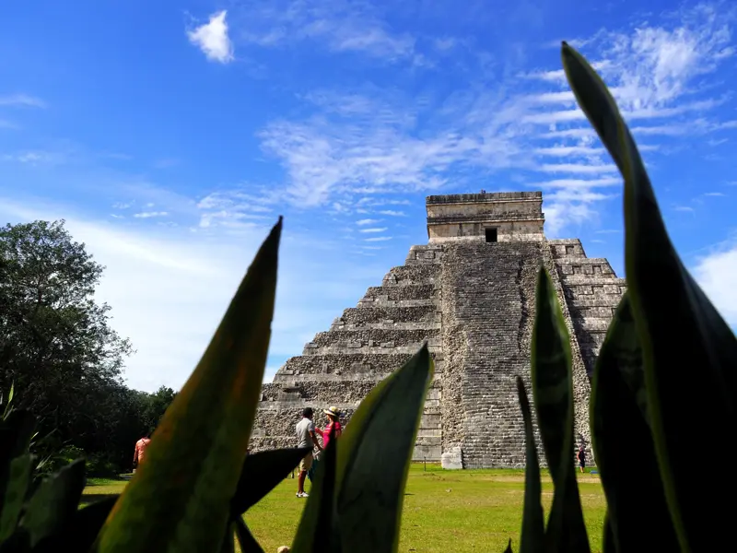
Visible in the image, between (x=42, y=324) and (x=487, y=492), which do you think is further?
(x=42, y=324)

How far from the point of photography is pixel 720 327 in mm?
450

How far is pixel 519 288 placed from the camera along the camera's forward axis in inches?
792

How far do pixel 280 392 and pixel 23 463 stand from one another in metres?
18.2

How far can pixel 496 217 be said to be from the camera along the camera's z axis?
23.0 metres

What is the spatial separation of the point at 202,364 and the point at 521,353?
18.4 meters

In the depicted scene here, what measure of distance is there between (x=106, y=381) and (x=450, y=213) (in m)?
18.1

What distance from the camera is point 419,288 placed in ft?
68.6

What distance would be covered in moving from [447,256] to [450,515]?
16.2 metres

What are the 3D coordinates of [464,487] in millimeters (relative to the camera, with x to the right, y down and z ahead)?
(1518, 3319, 9812)

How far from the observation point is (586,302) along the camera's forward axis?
789 inches

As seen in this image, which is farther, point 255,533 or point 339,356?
point 339,356

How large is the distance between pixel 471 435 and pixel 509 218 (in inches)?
379

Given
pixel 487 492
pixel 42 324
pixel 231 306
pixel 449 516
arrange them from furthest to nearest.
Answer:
pixel 42 324, pixel 487 492, pixel 449 516, pixel 231 306

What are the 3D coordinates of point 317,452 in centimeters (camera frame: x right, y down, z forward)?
(-113, 386, 1370)

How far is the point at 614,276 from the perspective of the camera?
20859 millimetres

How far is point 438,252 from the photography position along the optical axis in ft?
73.5

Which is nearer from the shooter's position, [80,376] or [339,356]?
[339,356]

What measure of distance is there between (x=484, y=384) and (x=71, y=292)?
1800cm

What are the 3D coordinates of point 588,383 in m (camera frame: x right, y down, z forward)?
(6.11, 2.98, 17.30)

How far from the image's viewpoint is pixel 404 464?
62cm

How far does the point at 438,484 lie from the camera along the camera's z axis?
408 inches

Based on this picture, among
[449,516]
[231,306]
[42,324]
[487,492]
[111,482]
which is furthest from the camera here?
[42,324]
